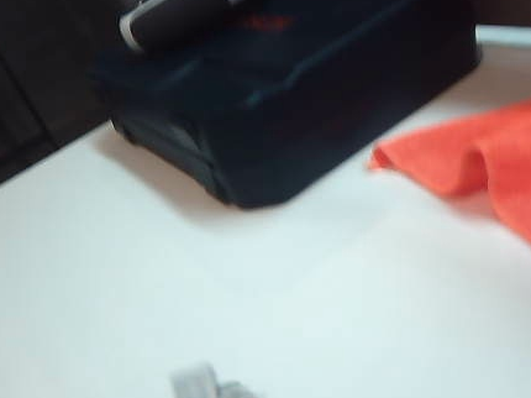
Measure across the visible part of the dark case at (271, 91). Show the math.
Real size ≈ 33.7 cm
Opposite edges: (147, 148), (469, 2)
Size in the image = √((469 − 147)² + (148 − 2)²) = 354 px
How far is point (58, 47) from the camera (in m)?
2.378
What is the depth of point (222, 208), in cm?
48.3
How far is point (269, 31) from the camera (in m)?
0.512
